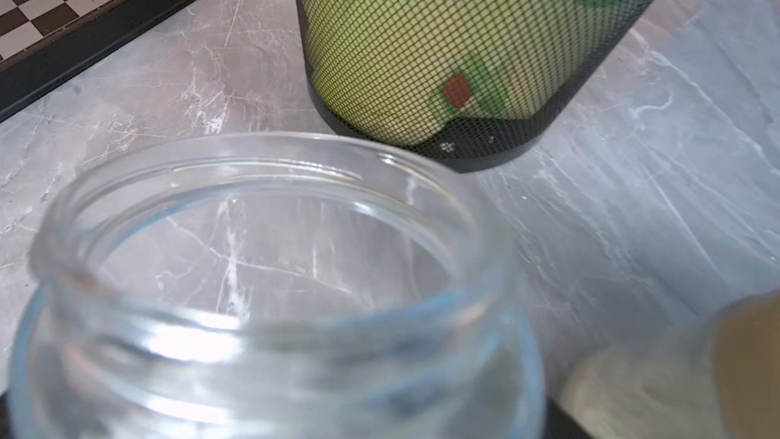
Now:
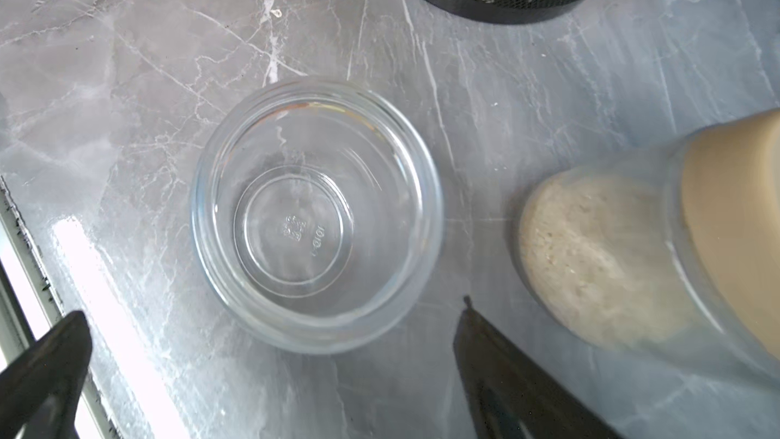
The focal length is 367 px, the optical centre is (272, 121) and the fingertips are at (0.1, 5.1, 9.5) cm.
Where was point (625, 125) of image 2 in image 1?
[647, 266]
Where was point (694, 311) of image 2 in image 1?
out of view
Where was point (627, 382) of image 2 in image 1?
out of view
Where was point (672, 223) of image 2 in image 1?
out of view
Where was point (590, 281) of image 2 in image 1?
out of view
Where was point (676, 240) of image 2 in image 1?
out of view
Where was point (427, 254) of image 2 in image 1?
out of view
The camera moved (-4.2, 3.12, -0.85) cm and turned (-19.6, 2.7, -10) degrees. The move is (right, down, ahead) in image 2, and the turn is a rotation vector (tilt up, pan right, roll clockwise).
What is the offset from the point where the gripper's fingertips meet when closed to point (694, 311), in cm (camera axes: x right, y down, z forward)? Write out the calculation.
In image 1: out of view, so can't triangulate
Estimated depth ≈ 12.3 cm
Right of the camera ≈ 14.2 cm
Down from the camera ≈ 5.9 cm
Offset = (right, down, depth) - fingertips = (14.2, 5.9, 12.3) - (0.1, 5.1, 9.5) = (14.1, 0.8, 2.8) cm
If I closed now, would that point be between the fingertips? no
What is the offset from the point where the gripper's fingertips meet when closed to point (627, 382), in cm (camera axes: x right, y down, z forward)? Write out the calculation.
In image 1: out of view, so can't triangulate
Estimated depth ≈ 18.9 cm
Right of the camera ≈ 18.3 cm
Down from the camera ≈ 12.6 cm
Offset = (right, down, depth) - fingertips = (18.3, 12.6, 18.9) - (0.1, 5.1, 9.5) = (18.2, 7.5, 9.4) cm
If I closed now, would that point be between the fingertips? no
